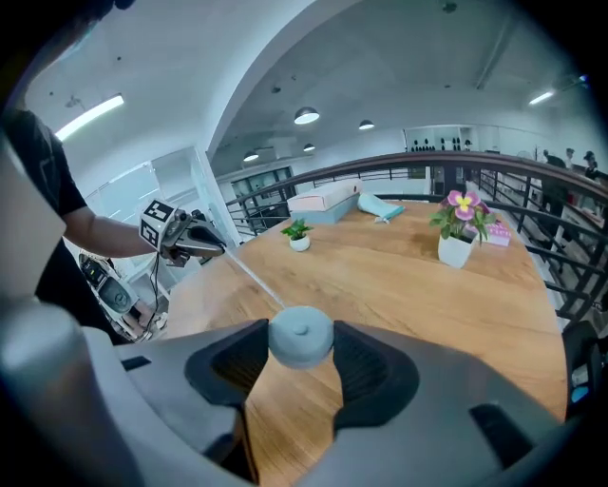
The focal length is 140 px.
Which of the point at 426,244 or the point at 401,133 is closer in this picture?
the point at 426,244

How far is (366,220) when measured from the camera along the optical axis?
515mm

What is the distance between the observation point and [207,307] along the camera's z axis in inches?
12.60

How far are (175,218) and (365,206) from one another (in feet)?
2.075

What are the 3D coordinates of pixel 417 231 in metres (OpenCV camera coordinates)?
(0.335, -0.057, 0.360)

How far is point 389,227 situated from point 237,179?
5798 millimetres

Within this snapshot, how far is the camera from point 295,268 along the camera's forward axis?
0.374 metres

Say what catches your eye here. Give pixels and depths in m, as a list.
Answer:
- round grey tape measure [300,333]: 0.096 m

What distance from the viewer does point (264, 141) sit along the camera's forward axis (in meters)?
4.520

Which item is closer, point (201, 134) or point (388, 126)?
point (201, 134)

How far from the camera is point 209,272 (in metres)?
0.494

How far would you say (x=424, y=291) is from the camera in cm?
20.5

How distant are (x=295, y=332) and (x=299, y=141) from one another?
22.809 feet

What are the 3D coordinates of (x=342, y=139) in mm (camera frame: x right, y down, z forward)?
(1547, -4536, 4896)

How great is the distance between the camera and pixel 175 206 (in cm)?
24.9

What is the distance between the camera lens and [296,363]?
87 millimetres

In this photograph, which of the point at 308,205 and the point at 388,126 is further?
the point at 388,126

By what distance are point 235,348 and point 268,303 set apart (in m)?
0.243
